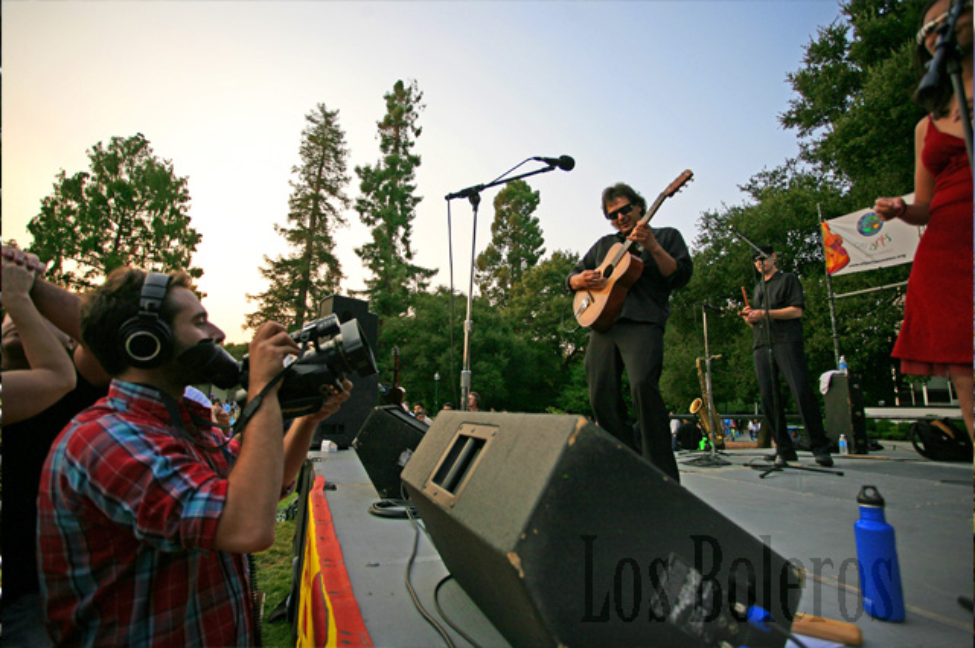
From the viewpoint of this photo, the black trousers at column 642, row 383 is 306 cm away.
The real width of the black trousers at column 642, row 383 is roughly 40 cm.
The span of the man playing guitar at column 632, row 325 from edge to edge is 49 cm.
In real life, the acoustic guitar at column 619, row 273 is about 110 cm long.
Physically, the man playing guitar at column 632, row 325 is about 159 cm in length.
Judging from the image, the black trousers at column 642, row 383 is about 95 cm long.
